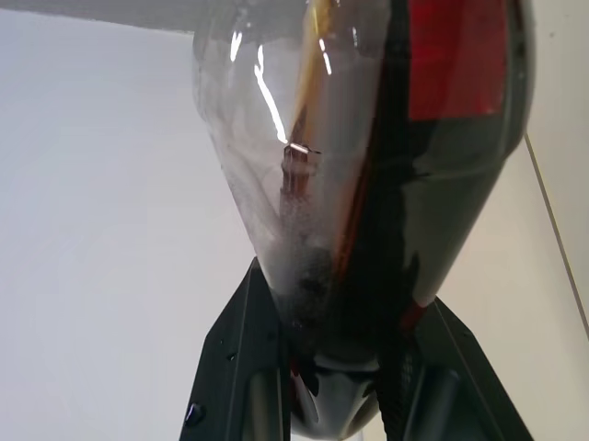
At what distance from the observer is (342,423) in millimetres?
82

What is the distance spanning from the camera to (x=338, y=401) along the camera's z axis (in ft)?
0.25

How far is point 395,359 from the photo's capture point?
68 millimetres

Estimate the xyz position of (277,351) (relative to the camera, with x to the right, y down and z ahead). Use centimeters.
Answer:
(-0.3, 2.1, 6.1)

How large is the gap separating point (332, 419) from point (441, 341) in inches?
1.27

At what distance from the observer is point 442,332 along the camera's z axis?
68 mm

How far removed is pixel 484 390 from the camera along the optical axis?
0.06 meters

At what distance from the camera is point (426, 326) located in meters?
0.07

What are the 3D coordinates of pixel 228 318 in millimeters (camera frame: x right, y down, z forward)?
(-12, 18, 67)

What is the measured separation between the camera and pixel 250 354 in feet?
0.20

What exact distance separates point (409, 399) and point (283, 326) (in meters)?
0.03

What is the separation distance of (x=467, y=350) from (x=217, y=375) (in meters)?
0.04

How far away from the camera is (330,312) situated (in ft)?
0.20

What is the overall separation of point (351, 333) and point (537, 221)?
0.23 meters

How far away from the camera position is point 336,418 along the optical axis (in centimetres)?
8.0

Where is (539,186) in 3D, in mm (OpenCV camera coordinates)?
(165, -25, 239)

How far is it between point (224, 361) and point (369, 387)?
3.2cm
